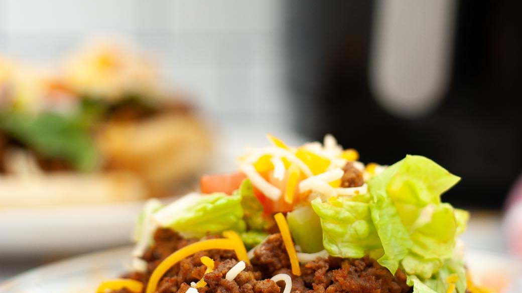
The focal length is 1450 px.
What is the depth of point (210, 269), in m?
0.458
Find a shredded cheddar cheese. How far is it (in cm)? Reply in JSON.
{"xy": [182, 256], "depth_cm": 46.7}
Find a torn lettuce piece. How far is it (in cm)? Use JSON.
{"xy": [414, 215], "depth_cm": 46.4}
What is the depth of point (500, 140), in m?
0.721
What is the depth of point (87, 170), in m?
0.786
